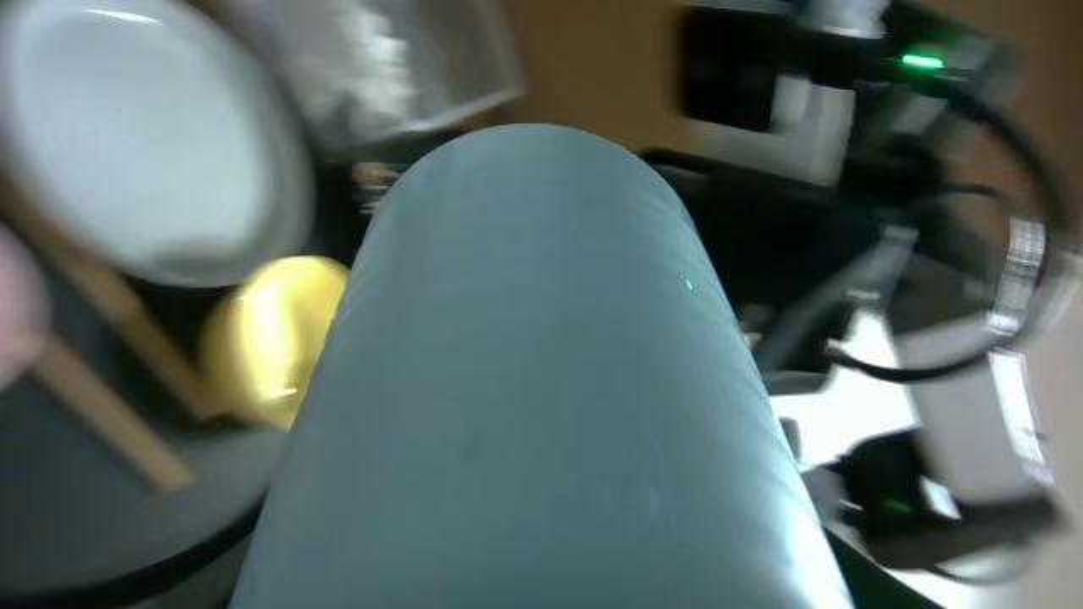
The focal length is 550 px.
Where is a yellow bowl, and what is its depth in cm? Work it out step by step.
Position in the image: (268, 323)
Edge pixels: (234, 412), (293, 258)
Size in pixels = √((293 - 234)² + (412 - 258)²) = 165 px
Physical size ≈ 10.6 cm
Depth = focal length × physical size / size in pixels = 550 × 10.6 / 165 = 35.3 cm
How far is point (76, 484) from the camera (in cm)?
26.6
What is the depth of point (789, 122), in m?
0.193
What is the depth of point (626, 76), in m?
0.825
